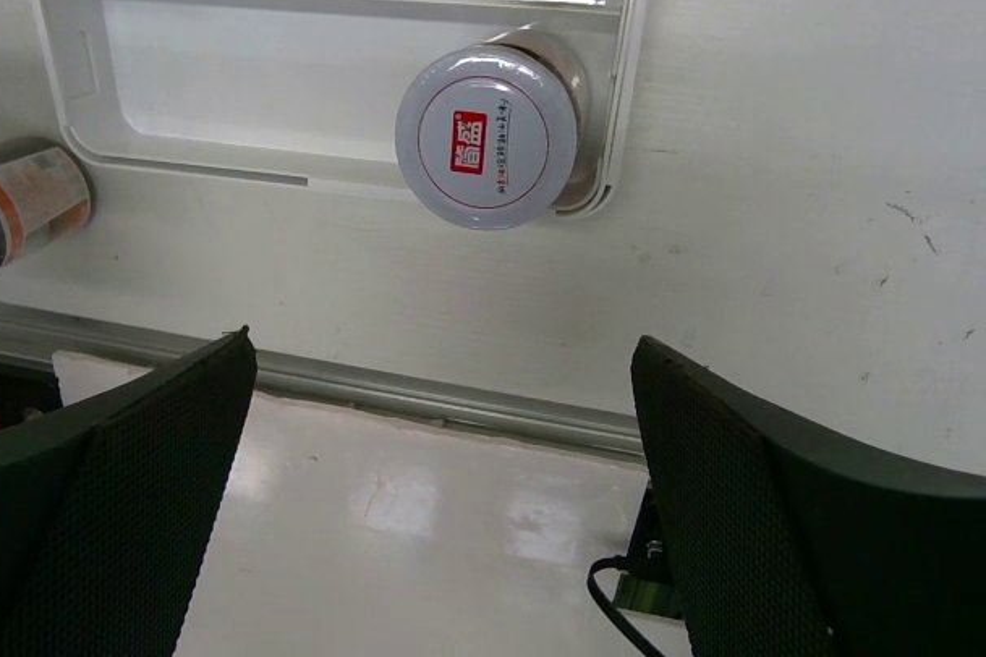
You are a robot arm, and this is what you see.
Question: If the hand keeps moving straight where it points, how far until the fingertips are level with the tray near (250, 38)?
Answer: 0.208 metres

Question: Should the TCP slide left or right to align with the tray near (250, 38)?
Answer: left

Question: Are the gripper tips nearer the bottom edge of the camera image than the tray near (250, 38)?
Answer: yes

